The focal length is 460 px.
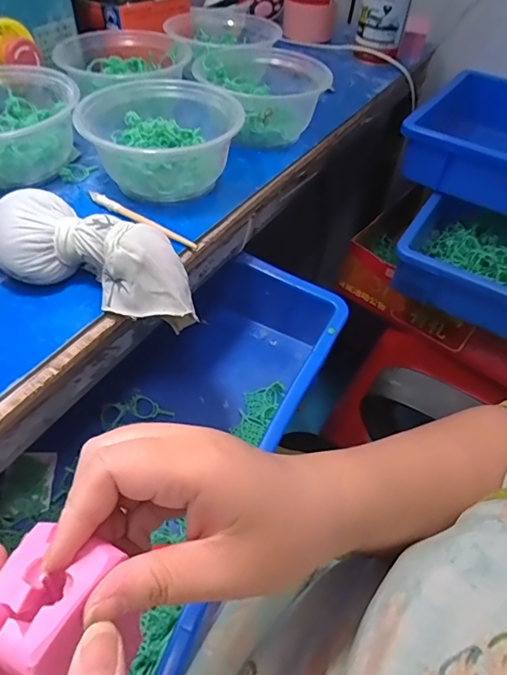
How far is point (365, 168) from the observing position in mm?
857

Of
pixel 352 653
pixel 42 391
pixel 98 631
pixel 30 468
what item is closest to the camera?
pixel 98 631

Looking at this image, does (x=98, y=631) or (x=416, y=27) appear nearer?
(x=98, y=631)

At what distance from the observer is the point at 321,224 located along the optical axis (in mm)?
1082

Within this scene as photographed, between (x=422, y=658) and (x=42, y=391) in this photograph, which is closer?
(x=422, y=658)

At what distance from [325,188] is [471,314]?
1.735 ft

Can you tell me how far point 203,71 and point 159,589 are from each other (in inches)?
18.33

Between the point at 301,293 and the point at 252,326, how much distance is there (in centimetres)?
7.6

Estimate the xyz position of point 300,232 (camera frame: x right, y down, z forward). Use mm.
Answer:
(119, -264, 1150)

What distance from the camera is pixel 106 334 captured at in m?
0.31

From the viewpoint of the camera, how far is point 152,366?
0.44m

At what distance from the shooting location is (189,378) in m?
0.44

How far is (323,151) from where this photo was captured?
0.50 meters

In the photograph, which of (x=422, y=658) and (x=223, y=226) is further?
(x=223, y=226)

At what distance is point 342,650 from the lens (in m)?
0.21

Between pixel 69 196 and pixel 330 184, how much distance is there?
687mm

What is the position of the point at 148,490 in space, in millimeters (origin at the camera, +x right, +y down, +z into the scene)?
(-39, 57, 168)

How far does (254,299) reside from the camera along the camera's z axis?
1.542ft

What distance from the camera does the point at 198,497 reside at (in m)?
0.17

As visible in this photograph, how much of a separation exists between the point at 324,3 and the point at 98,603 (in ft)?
2.50

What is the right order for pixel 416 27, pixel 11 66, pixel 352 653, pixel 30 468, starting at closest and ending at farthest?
pixel 352 653
pixel 30 468
pixel 11 66
pixel 416 27

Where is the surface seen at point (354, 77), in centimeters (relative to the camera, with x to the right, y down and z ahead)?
(13.6, -35.0, 61.4)

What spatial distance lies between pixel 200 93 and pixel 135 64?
0.13 meters
